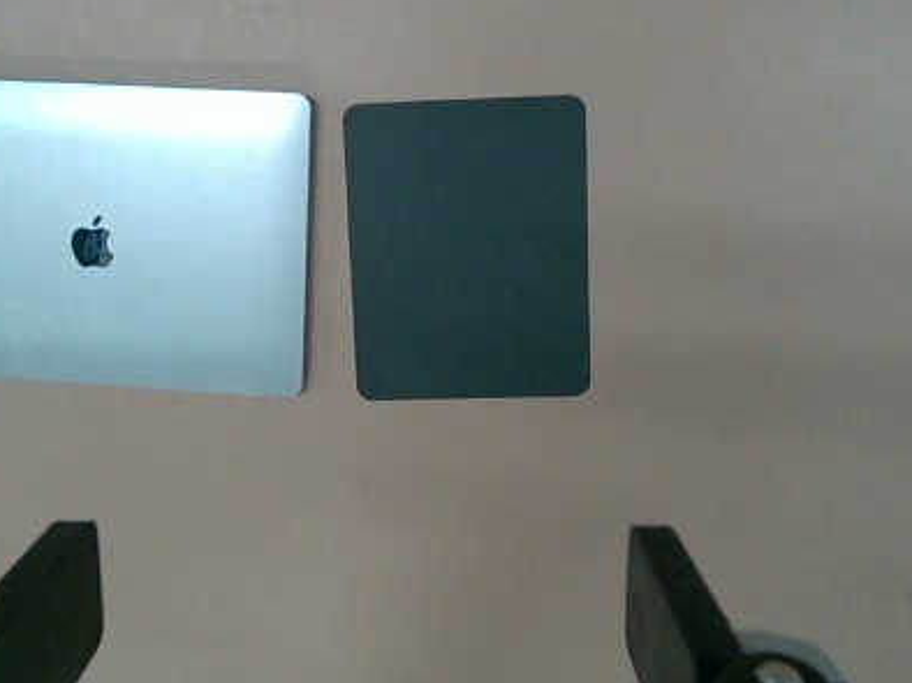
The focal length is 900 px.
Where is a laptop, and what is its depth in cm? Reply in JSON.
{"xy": [84, 232], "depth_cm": 62.5}
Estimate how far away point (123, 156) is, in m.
0.616
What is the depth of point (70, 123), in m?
0.616
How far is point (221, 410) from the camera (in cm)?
64.4
